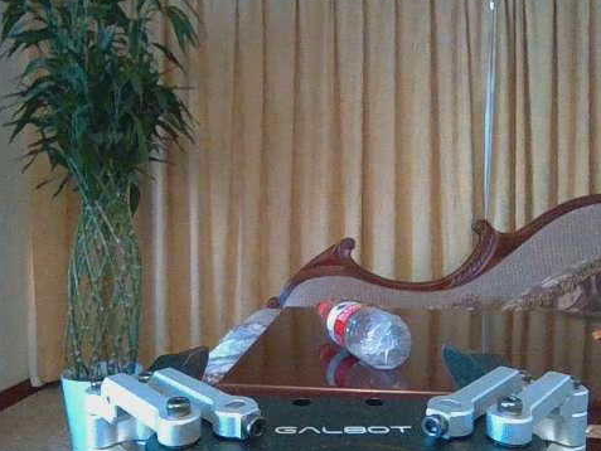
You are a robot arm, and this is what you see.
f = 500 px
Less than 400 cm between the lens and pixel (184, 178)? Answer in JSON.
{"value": true}
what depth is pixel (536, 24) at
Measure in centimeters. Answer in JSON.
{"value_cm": 254}
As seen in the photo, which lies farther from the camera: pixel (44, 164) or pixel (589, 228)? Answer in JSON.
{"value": "pixel (44, 164)"}
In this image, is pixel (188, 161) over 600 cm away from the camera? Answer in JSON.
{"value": false}
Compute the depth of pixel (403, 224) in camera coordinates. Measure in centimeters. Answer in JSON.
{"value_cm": 259}
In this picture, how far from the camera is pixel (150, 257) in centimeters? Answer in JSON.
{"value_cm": 269}
